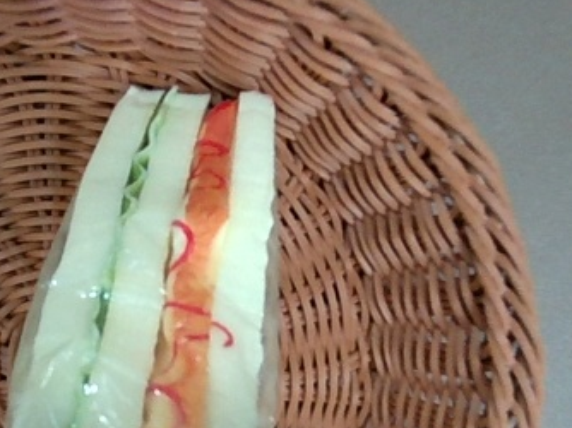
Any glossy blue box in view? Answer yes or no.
no
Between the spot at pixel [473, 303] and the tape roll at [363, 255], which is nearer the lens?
tape roll not visible
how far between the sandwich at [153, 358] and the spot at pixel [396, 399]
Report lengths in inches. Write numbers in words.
five inches
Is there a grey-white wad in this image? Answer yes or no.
no
